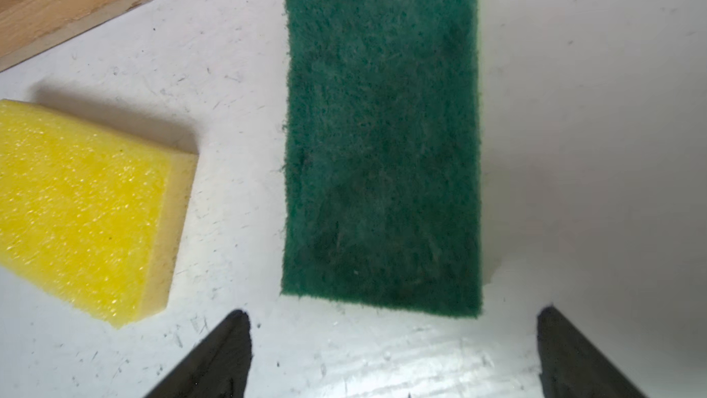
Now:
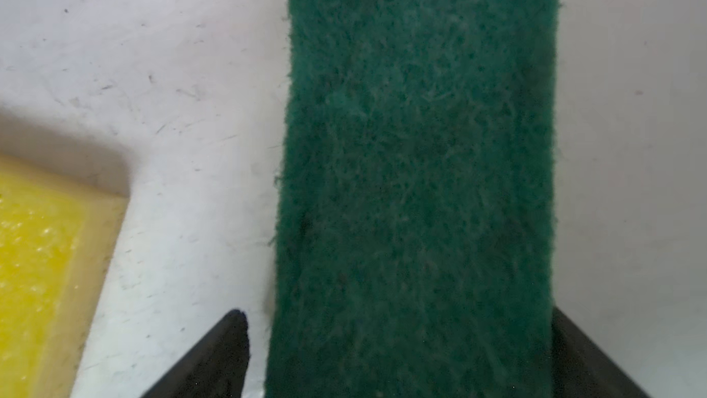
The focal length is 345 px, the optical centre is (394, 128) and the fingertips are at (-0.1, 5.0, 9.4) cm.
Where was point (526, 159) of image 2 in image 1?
[454, 97]
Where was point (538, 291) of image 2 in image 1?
[467, 195]
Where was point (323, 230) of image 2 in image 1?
[315, 160]
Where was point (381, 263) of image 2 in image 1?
[354, 180]
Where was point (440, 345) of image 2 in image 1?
[396, 236]
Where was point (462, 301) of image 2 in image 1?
[410, 205]
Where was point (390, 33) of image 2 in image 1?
[356, 15]
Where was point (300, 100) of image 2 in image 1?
[296, 70]
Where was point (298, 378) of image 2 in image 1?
[303, 263]
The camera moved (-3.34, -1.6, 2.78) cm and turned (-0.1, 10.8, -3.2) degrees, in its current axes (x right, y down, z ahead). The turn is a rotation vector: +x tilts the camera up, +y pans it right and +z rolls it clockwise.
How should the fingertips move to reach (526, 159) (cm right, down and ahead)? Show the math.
In image 1: (454, 97)
Lens distortion: small
Without the rotation = (454, 97) rotated by (0.1, -10.8, 3.2) degrees = (390, 98)
Shift in x = 390 − 526 = -136 px
Pixels from centre = 390 − 394 = -4 px
Depth = (focal length × move right − pixels from centre × move ahead) ÷ shift = (345 × (-3.34) − (-4) × 2.78) ÷ (-136) = (-1152.3 − (-11.12)) ÷ (-136) = -1141.18 ÷ (-136) = 8.4 cm
Right of the camera = (x − centre x) × depth ÷ focal length = (526 − 394) × 8.4 ÷ 345 = 3.2 cm
Down from the camera = (y − centre y) × depth ÷ focal length = (159 − 128) × 8.4 ÷ 345 = 0.8 cm
From the fingertips = (right, down, depth) − fingertips = (3.2, 0.8, 8.4) − (-0.1, 5.0, 9.4) = (3.3, -4.2, -1.0) cm
Would the fingertips close on that exact spot? no
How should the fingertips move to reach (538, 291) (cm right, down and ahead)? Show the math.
In image 1: (467, 195)
Lens distortion: small
Without the rotation = (467, 195) rotated by (0.1, -10.8, 3.2) degrees = (397, 195)
Shift in x = 397 − 538 = -141 px
Pixels from centre = 397 − 394 = 3 px
Depth = (focal length × move right − pixels from centre × move ahead) ÷ shift = (345 × (-3.34) − 3 × 2.78) ÷ (-141) = (-1152.3 − 8.34) ÷ (-141) = -1160.64 ÷ (-141) = 8.2 cm
Right of the camera ≈ 3.5 cm
Down from the camera ≈ 3.6 cm
From the fingertips = (right, down, depth) − fingertips = (3.5, 3.6, 8.2) − (-0.1, 5.0, 9.4) = (3.6, -1.4, -1.2) cm
Would the fingertips close on that exact spot? maybe
